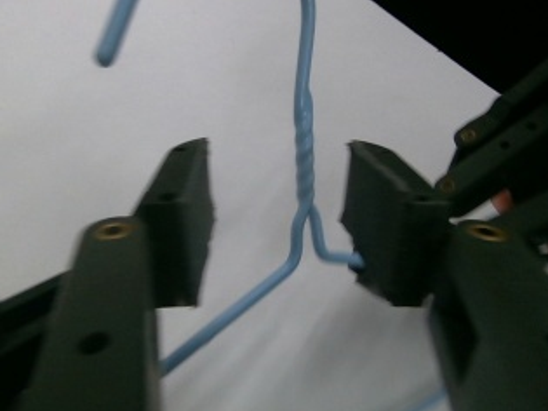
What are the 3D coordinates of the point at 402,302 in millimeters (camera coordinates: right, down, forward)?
(31, 23, 92)

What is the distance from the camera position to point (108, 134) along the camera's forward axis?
0.21m

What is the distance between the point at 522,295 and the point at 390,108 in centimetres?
26.8

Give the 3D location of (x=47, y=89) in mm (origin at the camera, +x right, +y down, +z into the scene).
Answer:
(-131, -67, 213)

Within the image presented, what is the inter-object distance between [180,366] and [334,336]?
3.10 inches

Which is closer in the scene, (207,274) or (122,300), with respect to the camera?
(122,300)

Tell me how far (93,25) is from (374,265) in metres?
0.26

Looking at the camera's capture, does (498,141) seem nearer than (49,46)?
Yes

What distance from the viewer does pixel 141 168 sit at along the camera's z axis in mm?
207

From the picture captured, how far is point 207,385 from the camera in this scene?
0.533 feet

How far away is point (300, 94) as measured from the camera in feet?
0.92

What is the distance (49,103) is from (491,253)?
22.6 centimetres

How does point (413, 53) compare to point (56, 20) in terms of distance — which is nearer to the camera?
point (56, 20)

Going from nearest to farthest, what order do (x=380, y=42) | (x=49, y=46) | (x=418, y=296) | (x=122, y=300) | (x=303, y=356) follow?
(x=122, y=300), (x=418, y=296), (x=303, y=356), (x=49, y=46), (x=380, y=42)

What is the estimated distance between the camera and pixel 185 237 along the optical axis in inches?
3.28

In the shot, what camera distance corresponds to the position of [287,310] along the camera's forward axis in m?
0.19

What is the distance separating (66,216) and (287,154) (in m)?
0.14

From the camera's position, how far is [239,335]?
178 mm

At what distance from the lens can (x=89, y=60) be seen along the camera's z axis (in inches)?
9.25

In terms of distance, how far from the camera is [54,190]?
7.22 inches

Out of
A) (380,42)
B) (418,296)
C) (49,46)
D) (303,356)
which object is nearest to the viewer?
(418,296)

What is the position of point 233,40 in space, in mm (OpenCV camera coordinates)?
(-31, -127, 292)

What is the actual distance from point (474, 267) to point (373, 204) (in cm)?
3.1
